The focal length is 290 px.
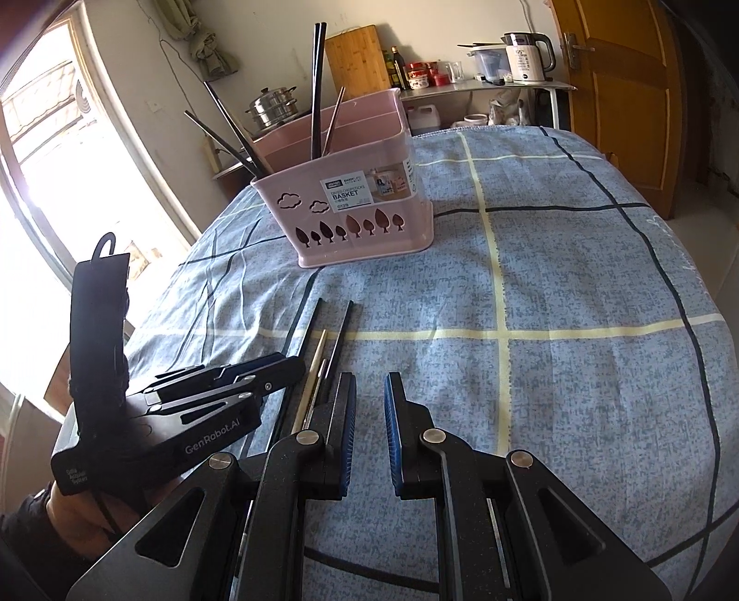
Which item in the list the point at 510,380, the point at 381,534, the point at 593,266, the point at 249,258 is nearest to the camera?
the point at 381,534

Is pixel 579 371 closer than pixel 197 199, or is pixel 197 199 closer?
pixel 579 371

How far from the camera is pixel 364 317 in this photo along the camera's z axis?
8.81 inches

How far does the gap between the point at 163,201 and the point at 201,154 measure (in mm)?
341

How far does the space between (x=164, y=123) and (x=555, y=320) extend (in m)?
1.721

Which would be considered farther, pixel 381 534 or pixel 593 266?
pixel 593 266

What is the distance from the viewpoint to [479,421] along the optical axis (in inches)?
5.57

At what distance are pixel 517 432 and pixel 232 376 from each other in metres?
0.182

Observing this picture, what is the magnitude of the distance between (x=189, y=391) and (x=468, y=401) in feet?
0.590

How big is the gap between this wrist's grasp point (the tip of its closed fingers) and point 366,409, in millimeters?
50

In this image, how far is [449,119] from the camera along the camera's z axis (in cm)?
125.2

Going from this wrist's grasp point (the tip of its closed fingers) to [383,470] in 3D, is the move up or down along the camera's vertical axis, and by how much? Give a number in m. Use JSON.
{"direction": "down", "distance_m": 0.054}

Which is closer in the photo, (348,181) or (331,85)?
(348,181)

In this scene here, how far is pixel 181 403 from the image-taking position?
0.403ft

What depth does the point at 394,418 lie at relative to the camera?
0.089 metres

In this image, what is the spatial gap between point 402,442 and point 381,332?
134 mm

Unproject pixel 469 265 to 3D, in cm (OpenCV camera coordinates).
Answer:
(8.2, -3.7, 21.8)

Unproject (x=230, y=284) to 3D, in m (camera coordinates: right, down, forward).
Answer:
(-0.175, -0.033, 0.332)

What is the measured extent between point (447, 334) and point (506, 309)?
0.153ft

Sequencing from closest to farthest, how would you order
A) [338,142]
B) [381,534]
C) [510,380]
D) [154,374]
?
[381,534], [510,380], [338,142], [154,374]

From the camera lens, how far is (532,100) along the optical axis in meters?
0.975

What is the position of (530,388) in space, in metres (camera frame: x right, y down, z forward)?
(0.095, 0.046, 0.142)

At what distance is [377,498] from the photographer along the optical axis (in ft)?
0.435

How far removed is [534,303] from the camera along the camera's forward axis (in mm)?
176

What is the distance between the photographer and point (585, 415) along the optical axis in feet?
0.386

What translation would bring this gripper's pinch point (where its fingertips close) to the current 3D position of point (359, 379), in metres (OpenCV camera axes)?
(-0.007, 0.010, 0.059)

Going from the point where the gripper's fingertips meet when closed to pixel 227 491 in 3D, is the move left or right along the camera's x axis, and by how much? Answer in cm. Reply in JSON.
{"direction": "left", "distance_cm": 3.7}
